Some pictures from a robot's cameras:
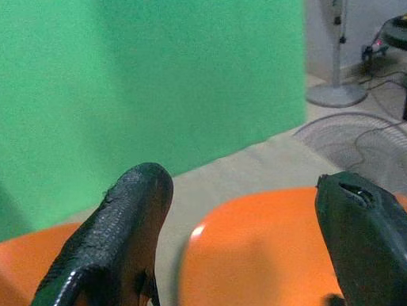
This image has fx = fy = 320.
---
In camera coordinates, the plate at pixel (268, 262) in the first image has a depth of 27 cm.
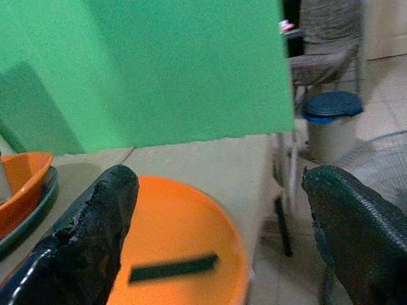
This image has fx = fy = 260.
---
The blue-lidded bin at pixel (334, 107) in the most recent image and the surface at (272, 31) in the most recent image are 85 cm apart.
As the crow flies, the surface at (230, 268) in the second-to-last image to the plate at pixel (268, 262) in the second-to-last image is 3 cm.
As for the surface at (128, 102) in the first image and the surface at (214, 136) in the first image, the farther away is the surface at (214, 136) in the first image.
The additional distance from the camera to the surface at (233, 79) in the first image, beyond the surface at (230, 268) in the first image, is 11 cm.
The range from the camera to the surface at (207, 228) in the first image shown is 30 cm.
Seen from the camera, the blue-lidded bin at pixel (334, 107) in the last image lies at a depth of 102 cm.
